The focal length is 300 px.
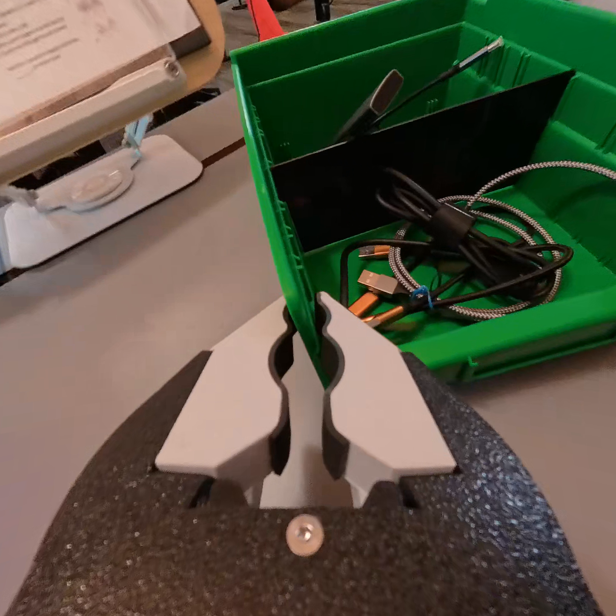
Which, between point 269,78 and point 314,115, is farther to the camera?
point 314,115

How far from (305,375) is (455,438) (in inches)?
5.11

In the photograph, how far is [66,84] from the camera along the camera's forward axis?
23.7 cm

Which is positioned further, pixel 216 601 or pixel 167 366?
pixel 167 366

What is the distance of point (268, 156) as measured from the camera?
235 millimetres

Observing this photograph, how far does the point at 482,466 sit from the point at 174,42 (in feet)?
1.194

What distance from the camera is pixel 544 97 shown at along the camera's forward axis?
0.204 m

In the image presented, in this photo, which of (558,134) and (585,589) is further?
(558,134)

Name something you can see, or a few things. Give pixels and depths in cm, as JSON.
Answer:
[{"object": "bin", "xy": [533, 341], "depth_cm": 12.7}, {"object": "table", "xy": [102, 337], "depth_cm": 24.1}]

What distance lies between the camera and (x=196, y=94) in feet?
7.070

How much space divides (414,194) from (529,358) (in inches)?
4.81

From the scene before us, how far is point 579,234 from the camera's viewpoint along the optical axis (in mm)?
211

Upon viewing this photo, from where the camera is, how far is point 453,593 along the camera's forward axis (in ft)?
0.135

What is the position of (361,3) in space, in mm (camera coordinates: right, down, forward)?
(552, -3126, 3394)

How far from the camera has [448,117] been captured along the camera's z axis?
0.650 feet

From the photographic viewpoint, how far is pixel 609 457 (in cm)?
14.0

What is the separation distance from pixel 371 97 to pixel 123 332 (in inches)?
9.45

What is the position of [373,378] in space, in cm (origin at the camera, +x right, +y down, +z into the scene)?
(1.8, 2.1, 8.5)
